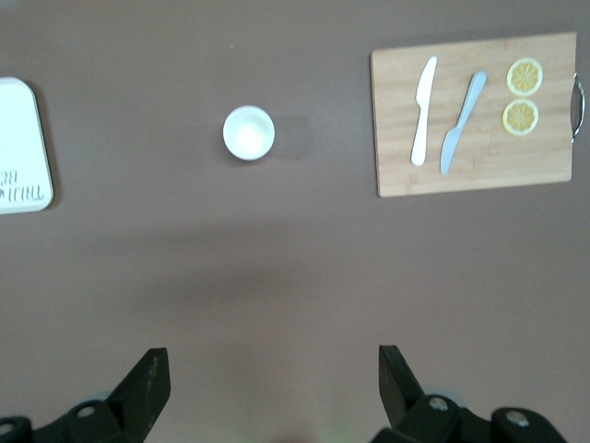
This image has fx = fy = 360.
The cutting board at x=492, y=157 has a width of 32.1 cm.
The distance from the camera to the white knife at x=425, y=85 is 57.6 cm.
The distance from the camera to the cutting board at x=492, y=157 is 59.4 cm.
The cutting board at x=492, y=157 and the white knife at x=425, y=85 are 16.6 cm apart.
